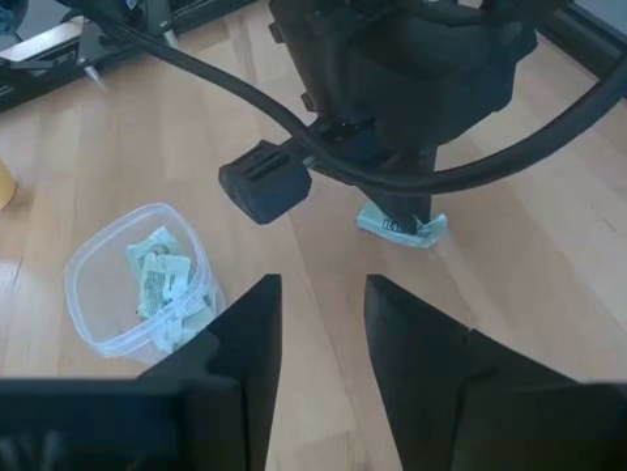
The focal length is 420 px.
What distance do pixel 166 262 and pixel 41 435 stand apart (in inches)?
9.71

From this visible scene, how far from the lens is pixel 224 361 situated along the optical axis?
63 millimetres

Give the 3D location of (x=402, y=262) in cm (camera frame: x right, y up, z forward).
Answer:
(5.5, -1.7, 27.1)

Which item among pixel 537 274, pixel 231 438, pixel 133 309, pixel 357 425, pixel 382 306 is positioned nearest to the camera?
pixel 231 438

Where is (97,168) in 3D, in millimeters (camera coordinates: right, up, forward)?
(-216, 67, 407)

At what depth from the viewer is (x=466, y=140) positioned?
31.6cm

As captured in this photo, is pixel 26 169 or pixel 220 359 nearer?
pixel 220 359

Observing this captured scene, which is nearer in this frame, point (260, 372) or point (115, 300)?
point (260, 372)

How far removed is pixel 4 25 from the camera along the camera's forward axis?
82.99 inches

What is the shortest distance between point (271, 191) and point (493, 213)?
0.498ft

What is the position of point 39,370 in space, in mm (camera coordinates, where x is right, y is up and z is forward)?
(-194, -96, 285)

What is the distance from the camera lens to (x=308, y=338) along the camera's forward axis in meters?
0.256

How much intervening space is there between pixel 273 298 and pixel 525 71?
0.338 metres

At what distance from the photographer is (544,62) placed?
0.344m

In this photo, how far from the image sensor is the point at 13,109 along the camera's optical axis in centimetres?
52.7

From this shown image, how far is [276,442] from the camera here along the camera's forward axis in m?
0.225

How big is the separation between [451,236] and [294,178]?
11.9 cm

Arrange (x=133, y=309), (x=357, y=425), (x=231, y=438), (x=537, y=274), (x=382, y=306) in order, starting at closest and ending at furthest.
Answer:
(x=231, y=438) → (x=382, y=306) → (x=357, y=425) → (x=537, y=274) → (x=133, y=309)

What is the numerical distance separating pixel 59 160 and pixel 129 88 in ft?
0.387

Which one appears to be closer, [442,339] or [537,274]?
[442,339]

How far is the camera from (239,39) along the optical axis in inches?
18.92

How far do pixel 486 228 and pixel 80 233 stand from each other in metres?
0.324

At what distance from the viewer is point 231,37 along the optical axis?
490mm
